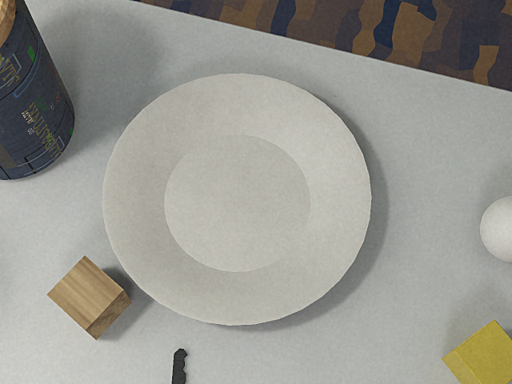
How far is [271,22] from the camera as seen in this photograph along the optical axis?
1.382 m

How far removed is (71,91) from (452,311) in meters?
0.280

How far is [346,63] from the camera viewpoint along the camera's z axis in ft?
1.643

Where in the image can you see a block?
(90, 297)

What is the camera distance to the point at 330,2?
139.9cm

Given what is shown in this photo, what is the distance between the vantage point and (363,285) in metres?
0.446

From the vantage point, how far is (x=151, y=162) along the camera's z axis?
1.516ft

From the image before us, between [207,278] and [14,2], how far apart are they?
0.185 meters

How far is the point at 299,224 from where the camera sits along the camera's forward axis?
0.455 meters

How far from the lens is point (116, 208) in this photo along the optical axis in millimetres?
443

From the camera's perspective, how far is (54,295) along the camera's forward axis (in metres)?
0.409

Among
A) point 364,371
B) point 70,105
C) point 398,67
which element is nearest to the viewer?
point 364,371

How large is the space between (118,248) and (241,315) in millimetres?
81

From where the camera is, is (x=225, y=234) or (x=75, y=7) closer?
(x=225, y=234)

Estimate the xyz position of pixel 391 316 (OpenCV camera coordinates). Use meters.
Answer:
(0.080, 0.074, 0.440)

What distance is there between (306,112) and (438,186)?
96 millimetres

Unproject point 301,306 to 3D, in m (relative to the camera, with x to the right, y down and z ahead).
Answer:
(0.026, 0.065, 0.420)

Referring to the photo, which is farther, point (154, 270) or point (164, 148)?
point (164, 148)
